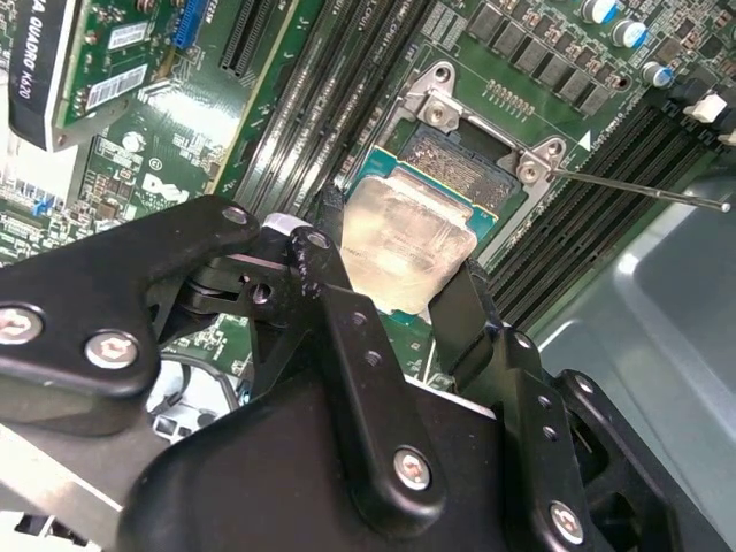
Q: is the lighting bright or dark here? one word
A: Bright
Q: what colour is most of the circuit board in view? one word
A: Green
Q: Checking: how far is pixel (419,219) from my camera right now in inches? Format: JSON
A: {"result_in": 5.5}
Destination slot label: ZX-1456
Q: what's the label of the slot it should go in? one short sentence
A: The destination slot label is ZX-1456.
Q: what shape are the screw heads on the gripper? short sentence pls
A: The screw heads are round.
